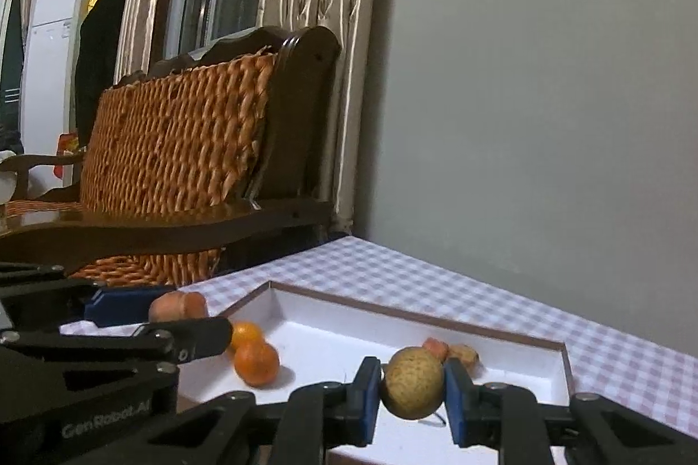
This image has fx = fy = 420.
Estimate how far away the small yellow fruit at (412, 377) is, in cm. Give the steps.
True span ≈ 2.4 cm
Edges: (412, 346), (412, 419)
Apparent span = 419 − 346 = 73 px
Distance = focal length × true span / apparent span = 420 × 2.4 / 73 = 13.8 cm
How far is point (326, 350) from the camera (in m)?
0.420
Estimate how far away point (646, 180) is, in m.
0.510
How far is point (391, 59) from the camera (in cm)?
72.5
